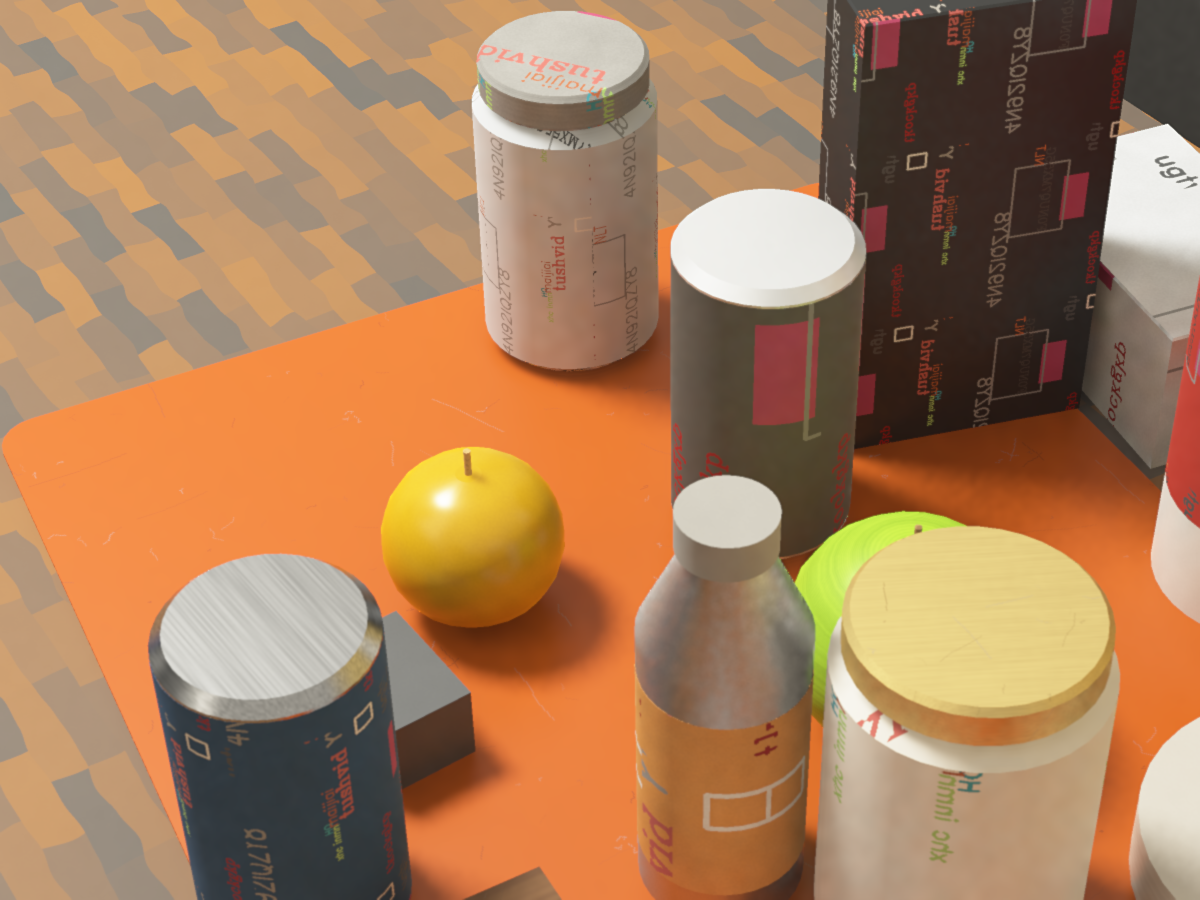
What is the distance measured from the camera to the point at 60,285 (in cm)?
100.4

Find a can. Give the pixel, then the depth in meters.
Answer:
(282,733), 0.654 meters

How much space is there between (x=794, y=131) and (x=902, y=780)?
48.8 centimetres

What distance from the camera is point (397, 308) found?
0.988 metres

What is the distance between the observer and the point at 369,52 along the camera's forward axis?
1.141 meters

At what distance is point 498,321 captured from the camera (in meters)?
0.945

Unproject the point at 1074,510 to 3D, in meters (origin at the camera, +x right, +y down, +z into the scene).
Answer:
(0.175, 0.022, 0.882)

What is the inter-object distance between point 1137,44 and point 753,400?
676 millimetres

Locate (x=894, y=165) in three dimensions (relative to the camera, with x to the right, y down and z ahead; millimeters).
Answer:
(102, -98, 829)

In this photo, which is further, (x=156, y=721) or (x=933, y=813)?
(x=156, y=721)

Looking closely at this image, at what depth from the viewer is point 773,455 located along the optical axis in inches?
32.57

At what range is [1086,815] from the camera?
2.218ft

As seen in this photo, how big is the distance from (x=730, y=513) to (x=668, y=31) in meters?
0.534

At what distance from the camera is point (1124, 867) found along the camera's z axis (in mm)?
755

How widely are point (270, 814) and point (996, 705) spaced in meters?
0.205

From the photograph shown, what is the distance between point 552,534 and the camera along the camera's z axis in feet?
2.689

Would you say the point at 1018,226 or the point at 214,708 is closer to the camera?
the point at 214,708

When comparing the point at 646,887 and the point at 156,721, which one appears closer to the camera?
the point at 646,887
